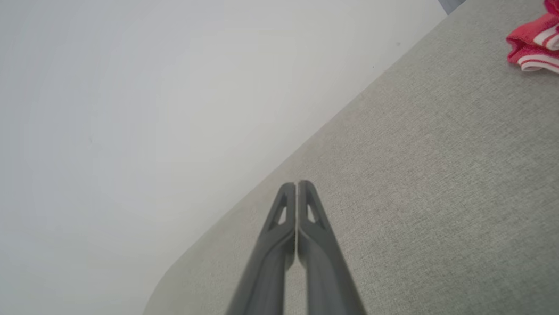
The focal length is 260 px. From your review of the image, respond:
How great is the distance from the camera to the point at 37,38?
49.0cm

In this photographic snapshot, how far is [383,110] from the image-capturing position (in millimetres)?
324

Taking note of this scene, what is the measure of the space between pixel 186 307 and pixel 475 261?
0.410 metres

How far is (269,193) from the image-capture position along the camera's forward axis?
430mm

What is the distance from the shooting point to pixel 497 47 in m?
0.239

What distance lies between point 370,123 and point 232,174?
38.9cm

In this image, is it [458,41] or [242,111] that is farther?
[242,111]

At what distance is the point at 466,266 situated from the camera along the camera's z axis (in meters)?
0.162

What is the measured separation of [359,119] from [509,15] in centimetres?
19.6

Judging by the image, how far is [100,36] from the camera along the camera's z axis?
1.641 ft

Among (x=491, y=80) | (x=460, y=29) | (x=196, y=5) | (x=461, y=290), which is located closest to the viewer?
(x=461, y=290)

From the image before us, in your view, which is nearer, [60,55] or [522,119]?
[522,119]

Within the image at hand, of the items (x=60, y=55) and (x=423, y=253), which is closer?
(x=423, y=253)

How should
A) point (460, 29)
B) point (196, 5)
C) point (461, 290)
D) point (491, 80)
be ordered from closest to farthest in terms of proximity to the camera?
point (461, 290)
point (491, 80)
point (460, 29)
point (196, 5)

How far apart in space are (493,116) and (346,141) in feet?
0.547

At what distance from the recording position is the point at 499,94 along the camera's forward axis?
20.7cm

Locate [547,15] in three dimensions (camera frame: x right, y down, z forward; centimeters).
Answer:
(21.1, -11.1, 18.3)

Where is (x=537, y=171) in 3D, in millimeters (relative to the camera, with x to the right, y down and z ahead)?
(163, 10, 156)

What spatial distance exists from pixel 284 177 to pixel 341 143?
0.114 meters

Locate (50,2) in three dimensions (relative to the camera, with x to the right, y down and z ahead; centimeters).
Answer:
(-42.3, -28.5, 47.1)

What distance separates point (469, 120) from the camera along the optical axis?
8.49 inches

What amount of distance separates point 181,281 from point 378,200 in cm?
43.0

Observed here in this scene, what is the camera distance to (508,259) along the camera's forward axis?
147mm
